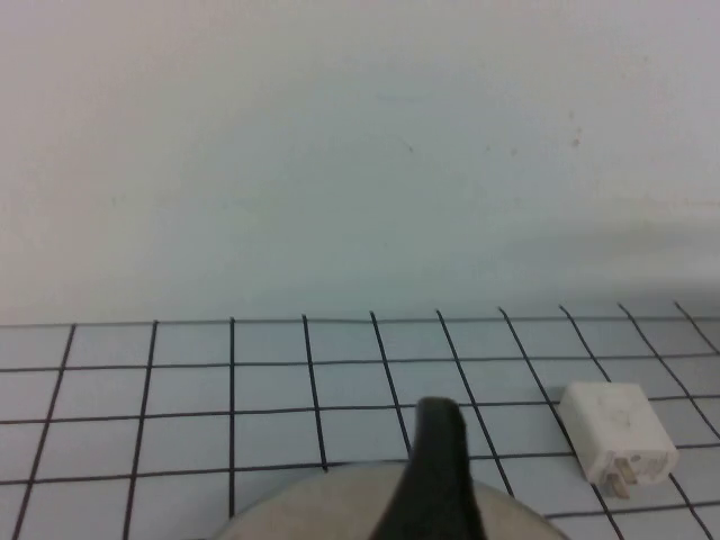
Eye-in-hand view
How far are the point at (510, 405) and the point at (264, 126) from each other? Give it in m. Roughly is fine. 0.21
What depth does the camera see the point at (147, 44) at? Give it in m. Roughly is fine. 0.34
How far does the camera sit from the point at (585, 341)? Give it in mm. 461
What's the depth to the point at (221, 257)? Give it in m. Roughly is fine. 0.41
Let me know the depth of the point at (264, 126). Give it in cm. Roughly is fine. 37
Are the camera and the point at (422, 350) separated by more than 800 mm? no
